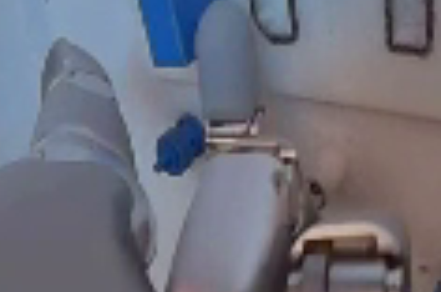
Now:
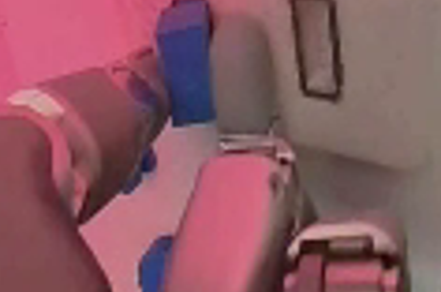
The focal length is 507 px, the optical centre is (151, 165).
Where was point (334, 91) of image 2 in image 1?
[424, 44]
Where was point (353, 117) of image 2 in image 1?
out of view
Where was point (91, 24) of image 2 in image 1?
out of view
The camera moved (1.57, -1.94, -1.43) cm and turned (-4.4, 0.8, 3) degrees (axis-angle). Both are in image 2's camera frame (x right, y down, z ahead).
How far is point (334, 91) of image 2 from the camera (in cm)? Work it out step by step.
Match in image 1: (424, 44)
Lens distortion: too large to triangulate
Depth by eye ≈ 12.2 cm
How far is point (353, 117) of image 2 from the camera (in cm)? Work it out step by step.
Match in image 1: out of view, so can't triangulate
Depth by eye ≈ 12.2 cm
